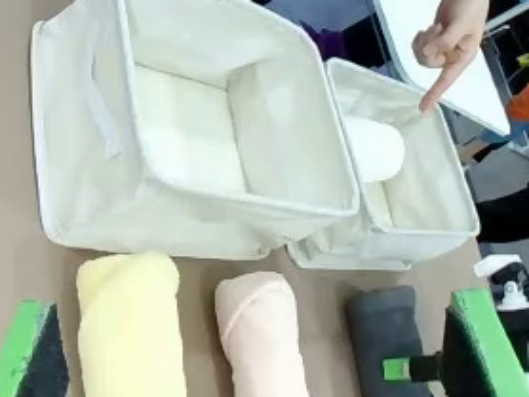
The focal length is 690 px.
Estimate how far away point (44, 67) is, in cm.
59.7
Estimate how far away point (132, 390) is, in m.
0.47
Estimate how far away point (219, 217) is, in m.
0.58
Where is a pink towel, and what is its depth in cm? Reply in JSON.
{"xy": [255, 304], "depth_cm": 60.4}
